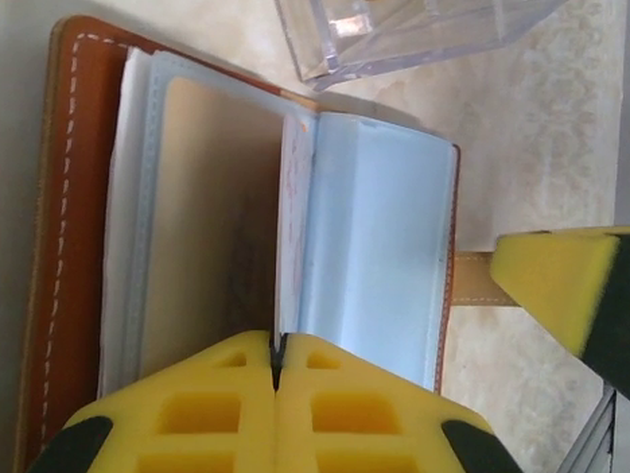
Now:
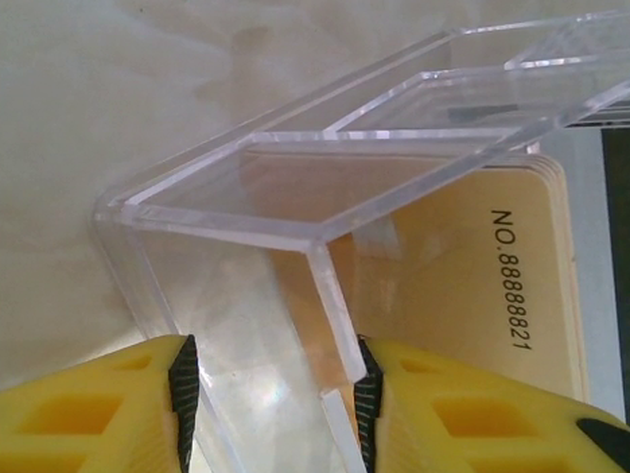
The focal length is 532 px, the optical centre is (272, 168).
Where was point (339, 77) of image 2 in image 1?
out of view
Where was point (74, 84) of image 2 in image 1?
out of view
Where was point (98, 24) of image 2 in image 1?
out of view
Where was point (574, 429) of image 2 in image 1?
on the gripper
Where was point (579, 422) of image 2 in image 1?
on the gripper
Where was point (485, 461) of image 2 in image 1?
on the gripper
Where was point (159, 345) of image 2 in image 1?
on the gripper
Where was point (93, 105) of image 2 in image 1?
out of view
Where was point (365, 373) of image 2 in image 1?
on the gripper
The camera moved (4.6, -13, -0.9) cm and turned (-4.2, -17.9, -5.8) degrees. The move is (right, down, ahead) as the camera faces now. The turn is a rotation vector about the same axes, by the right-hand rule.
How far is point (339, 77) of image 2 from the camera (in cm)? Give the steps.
Match in image 1: out of view, so can't triangulate
Depth: about 11.6 cm
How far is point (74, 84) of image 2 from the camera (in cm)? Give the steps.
Match in image 1: out of view, so can't triangulate
Depth: about 8.9 cm
